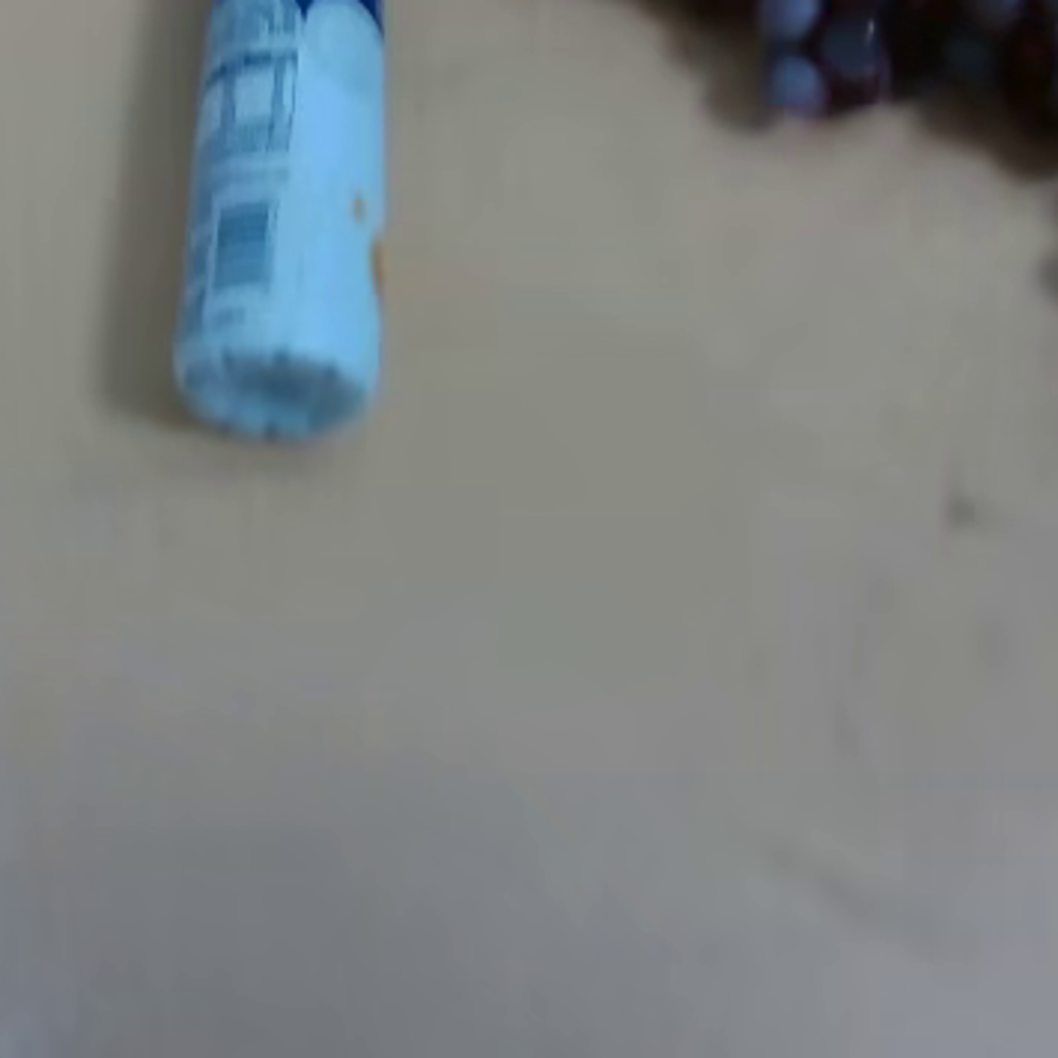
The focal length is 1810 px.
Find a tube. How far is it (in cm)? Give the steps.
Position in the image: (287, 225)
Edge pixels: (197, 107), (382, 112)
Apparent span = √((382 − 197)² + (112 − 107)²) = 185 px
True span ≈ 4.6 cm
Distance from the camera = focal length × true span ÷ apparent span = 1810 × 4.6 ÷ 185 = 45.0 cm
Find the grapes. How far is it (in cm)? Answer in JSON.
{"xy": [1008, 19], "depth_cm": 45.9}
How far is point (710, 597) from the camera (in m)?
0.436
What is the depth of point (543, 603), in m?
0.435
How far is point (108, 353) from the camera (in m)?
0.466
